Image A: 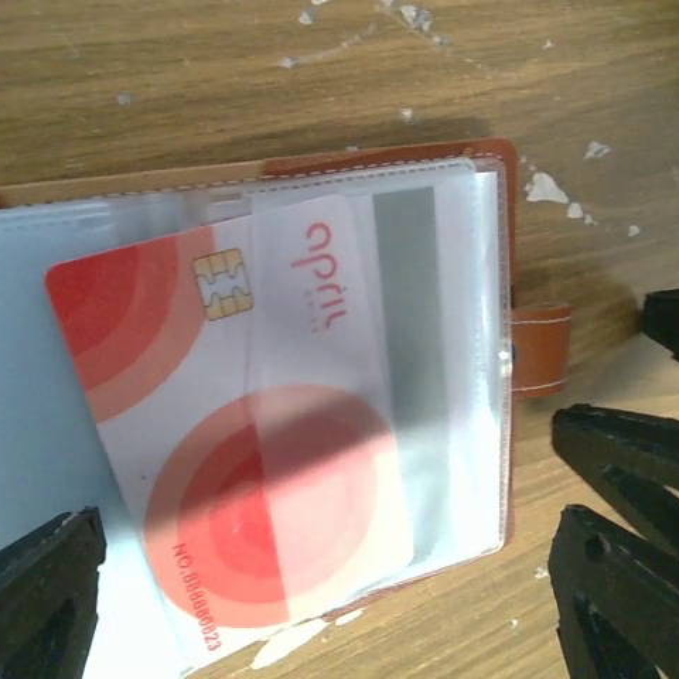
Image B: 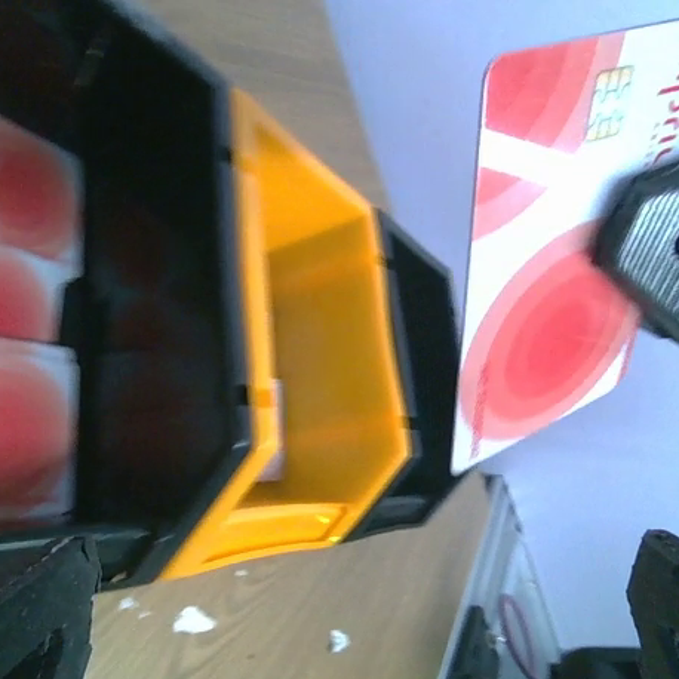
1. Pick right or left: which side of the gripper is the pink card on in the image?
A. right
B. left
A.
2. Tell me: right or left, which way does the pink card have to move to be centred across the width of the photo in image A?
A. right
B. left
A.
